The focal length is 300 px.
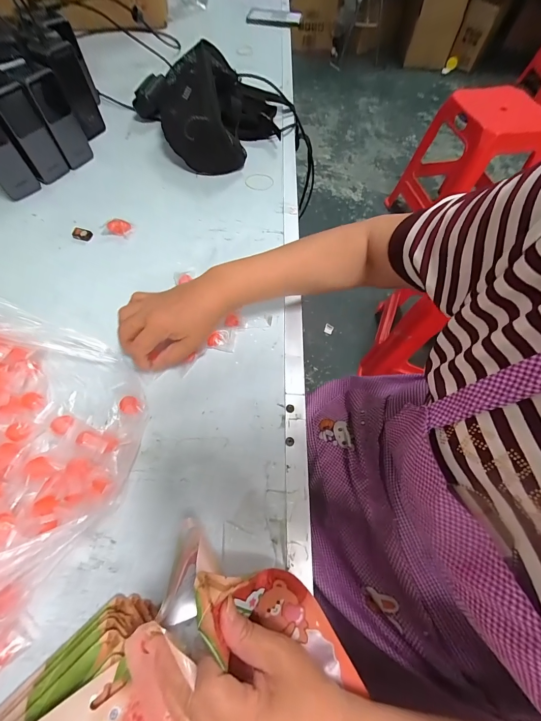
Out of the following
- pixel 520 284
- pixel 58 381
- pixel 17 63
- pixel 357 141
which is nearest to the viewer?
pixel 520 284

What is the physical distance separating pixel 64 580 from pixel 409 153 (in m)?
2.633

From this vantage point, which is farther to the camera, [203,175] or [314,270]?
[203,175]

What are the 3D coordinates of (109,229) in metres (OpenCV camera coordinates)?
(-0.259, -0.211, 0.478)

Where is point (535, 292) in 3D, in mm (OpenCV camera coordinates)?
(182, -47, 205)

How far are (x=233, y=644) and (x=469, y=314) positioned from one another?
0.316m

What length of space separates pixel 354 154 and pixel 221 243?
2.164 m

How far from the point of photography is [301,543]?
0.299m

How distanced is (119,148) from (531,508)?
79.3 cm

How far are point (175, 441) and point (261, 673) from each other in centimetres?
20.9

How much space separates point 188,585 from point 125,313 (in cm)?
28.5

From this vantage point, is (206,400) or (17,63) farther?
(17,63)

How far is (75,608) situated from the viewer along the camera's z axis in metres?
0.273

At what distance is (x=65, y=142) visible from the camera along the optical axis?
51.5 centimetres

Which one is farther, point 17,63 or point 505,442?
point 17,63

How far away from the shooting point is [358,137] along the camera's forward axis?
227.0cm

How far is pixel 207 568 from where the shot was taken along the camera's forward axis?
0.229 meters

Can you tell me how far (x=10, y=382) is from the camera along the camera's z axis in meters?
0.340

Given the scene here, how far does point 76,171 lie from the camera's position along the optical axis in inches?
21.52

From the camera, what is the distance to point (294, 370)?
0.386 metres

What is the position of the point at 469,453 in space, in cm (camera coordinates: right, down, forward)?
(14.4, 6.7, 21.5)

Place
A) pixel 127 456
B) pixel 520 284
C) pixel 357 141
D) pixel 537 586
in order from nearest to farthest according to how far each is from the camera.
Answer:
pixel 537 586 < pixel 520 284 < pixel 127 456 < pixel 357 141

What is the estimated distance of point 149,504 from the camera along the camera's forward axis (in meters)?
0.312
